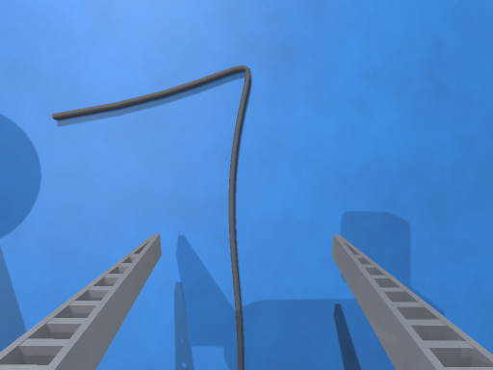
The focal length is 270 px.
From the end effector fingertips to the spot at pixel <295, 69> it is 12.8cm.
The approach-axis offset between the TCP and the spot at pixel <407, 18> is 9.1cm.
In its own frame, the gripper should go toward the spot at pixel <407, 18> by 12.3cm to the right and 14.3cm up.
